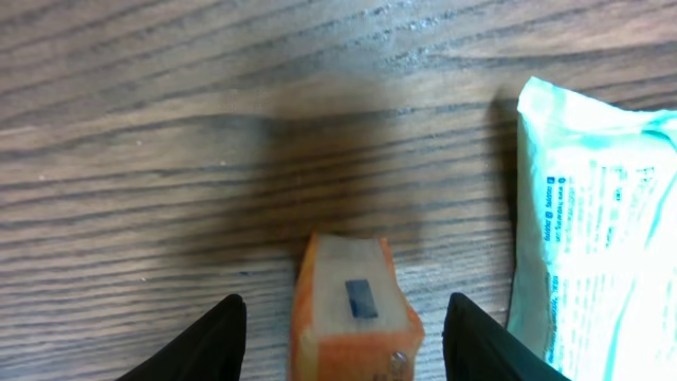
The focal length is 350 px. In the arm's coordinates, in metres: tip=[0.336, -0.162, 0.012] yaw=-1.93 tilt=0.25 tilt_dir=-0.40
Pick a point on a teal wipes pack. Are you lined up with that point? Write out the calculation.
Teal wipes pack: at (593, 308)
Where the gripper would land: (336, 280)
Gap right in the image ~ 0.069 m
Gap up in the image ~ 0.004 m
Image right, in the arm's axes = (cos(yaw), sin(yaw)) = (cos(-1.93), sin(-1.93)) = (-0.352, -0.936)
Image up, in the arm's axes = (-sin(yaw), cos(yaw)) = (0.936, -0.352)
Move = gap right * image right + gap up * image up = 0.069 * (-0.352, -0.936) + 0.004 * (0.936, -0.352) = (-0.021, -0.066) m
Target = tip + move = (0.336, -0.162) + (-0.021, -0.066) = (0.315, -0.228) m
Length of the move = sqrt((-0.021)**2 + (-0.066)**2) = 0.069 m
Lined up (within 0.02 m)? 0.069 >= 0.02, so no
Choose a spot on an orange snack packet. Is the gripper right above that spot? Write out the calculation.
Orange snack packet: at (358, 333)
Where the gripper would land: (336, 280)
Gap right in the image ~ 0.004 m
Gap up in the image ~ 0.013 m (measured in the arm's xy plane; from this camera angle, the point appears below the landing spot)
Image right, in the arm's axes = (cos(yaw), sin(yaw)) = (cos(-1.93), sin(-1.93)) = (-0.352, -0.936)
Image up, in the arm's axes = (-sin(yaw), cos(yaw)) = (0.936, -0.352)
Move = gap right * image right + gap up * image up = 0.004 * (-0.352, -0.936) + 0.013 * (0.936, -0.352) = (0.011, -0.008) m
Target = tip + move = (0.336, -0.162) + (0.011, -0.008) = (0.347, -0.170) m
Length of the move = sqrt(0.011**2 + (-0.008)**2) = 0.014 m
Lined up (within 0.02 m)? 0.014 < 0.02, so yes
